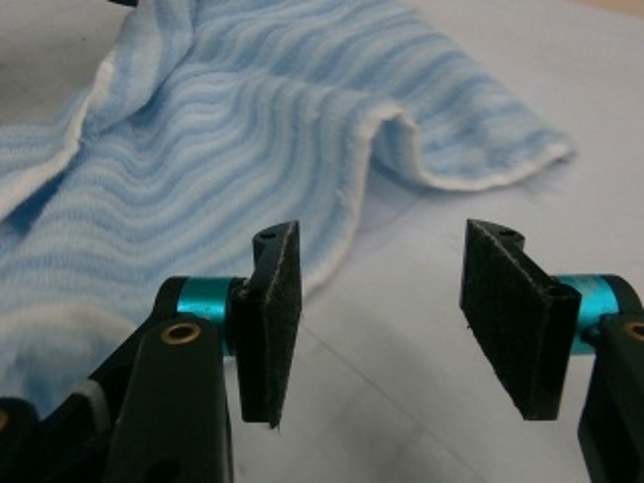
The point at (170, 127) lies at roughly 8.5 inches from the camera.
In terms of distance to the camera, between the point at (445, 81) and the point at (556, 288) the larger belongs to the point at (445, 81).
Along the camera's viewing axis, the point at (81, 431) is 2.4 inches out.
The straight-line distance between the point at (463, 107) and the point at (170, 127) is 5.5 inches.
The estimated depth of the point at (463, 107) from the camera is 7.9 inches.
